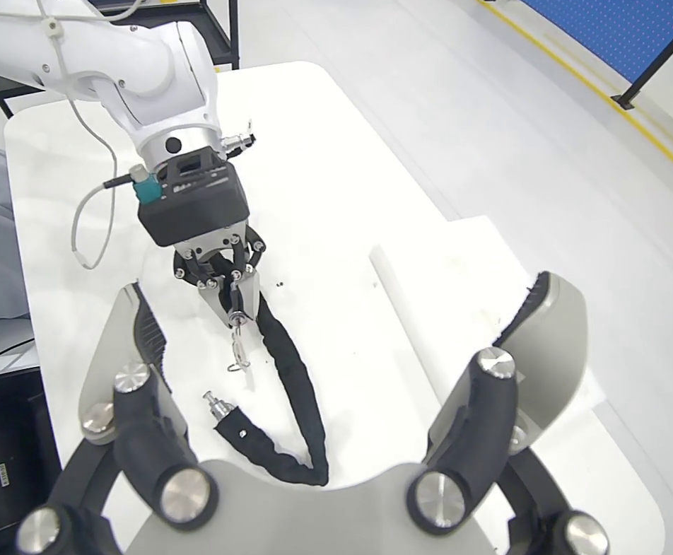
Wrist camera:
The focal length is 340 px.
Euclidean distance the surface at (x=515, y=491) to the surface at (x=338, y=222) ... 47.1 cm
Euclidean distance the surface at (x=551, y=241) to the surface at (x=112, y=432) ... 175.2 cm
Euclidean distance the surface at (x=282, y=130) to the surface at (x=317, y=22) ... 197.2 cm
